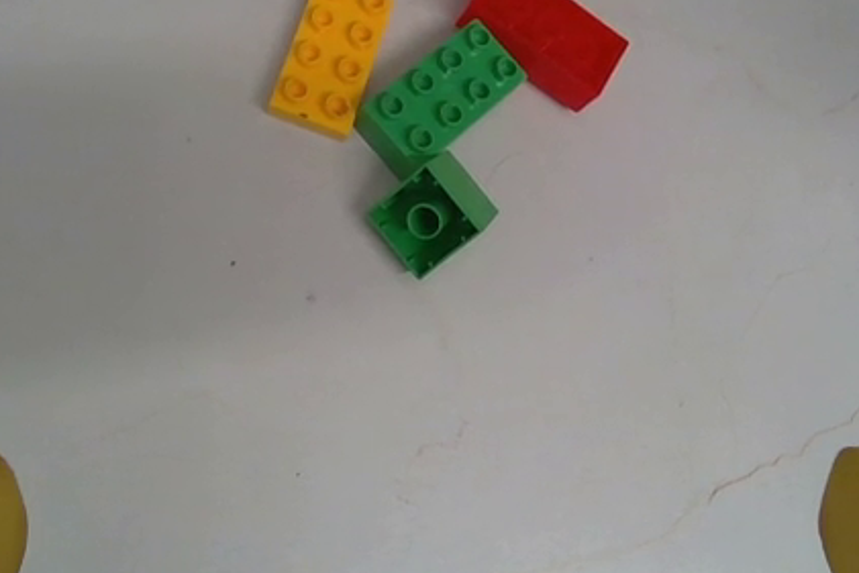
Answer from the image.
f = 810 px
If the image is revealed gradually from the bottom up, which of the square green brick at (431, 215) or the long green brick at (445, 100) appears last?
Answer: the long green brick
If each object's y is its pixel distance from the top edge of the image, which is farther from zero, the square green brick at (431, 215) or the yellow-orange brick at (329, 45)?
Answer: the square green brick
